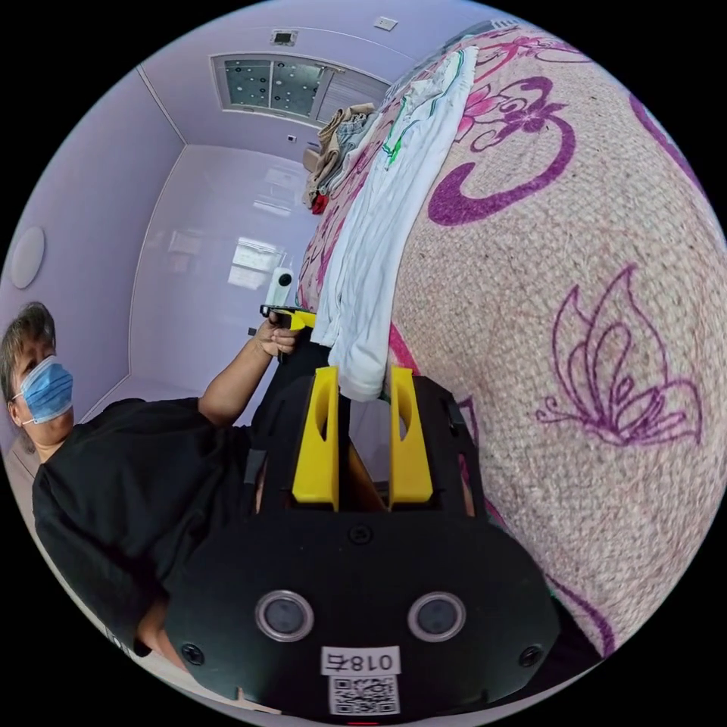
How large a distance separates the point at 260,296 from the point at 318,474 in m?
2.785

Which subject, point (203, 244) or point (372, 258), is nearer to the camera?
point (372, 258)

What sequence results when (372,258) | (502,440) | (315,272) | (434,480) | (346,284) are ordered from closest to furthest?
(434,480) → (502,440) → (372,258) → (346,284) → (315,272)

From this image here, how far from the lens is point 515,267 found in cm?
7.0

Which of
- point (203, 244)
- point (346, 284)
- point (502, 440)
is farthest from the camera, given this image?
point (203, 244)

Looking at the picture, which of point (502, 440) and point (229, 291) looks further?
point (229, 291)

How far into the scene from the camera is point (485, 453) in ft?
0.298

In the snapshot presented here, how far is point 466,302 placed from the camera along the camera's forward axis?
0.098 m

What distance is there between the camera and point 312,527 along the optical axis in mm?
45

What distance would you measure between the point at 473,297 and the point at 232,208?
117.81 inches

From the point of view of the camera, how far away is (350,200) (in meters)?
0.444

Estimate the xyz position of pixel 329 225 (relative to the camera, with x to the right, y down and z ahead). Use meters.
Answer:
(-0.106, -0.458, 0.585)

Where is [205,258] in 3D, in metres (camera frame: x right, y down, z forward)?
(-1.870, -1.313, 1.916)

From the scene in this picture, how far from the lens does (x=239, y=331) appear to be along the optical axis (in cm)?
242.1

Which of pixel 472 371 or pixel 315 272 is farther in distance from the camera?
pixel 315 272

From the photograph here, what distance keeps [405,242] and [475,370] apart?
0.114 metres

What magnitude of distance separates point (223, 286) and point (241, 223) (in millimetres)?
791

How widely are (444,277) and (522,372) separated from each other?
0.223ft

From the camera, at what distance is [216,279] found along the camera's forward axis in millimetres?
2074

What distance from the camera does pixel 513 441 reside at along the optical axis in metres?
0.077

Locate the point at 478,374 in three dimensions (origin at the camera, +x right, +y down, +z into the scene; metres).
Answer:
(0.056, 0.002, 0.095)

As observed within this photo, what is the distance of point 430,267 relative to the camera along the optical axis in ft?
0.397

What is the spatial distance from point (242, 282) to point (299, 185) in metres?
1.418
